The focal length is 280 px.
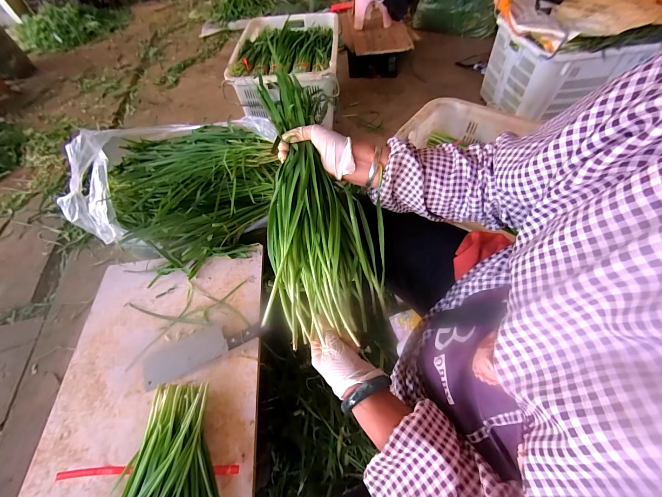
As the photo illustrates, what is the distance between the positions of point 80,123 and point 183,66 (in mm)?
829

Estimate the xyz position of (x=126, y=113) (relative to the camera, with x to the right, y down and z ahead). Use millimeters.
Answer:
(-1343, -882, 1830)

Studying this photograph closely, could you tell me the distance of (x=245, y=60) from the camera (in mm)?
1302

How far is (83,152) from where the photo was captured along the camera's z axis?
0.733 meters

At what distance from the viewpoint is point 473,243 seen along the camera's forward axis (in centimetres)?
47.1

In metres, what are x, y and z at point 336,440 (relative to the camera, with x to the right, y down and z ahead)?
(0.013, 0.420, 0.609)

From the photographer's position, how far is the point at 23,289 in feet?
3.706

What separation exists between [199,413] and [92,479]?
0.694ft

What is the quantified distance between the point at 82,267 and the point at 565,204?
4.926 ft

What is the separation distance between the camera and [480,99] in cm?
165.7

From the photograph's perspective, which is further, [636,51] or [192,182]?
[636,51]

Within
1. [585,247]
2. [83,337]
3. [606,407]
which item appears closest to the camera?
[606,407]

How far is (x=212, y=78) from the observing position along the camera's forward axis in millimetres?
2030

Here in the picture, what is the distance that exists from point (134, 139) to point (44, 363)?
2.629 feet

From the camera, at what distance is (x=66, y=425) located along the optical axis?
0.528 m

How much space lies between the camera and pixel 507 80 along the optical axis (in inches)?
52.17

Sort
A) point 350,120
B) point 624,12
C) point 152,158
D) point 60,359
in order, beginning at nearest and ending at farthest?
point 152,158 → point 60,359 → point 624,12 → point 350,120

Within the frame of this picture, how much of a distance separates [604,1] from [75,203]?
203.1 cm

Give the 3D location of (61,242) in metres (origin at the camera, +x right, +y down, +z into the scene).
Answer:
(-1.187, -0.028, 1.227)

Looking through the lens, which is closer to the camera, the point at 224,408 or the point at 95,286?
the point at 224,408

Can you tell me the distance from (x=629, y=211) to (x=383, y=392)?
0.286 meters

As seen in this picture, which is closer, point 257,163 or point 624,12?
point 257,163

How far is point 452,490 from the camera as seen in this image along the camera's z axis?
0.257m
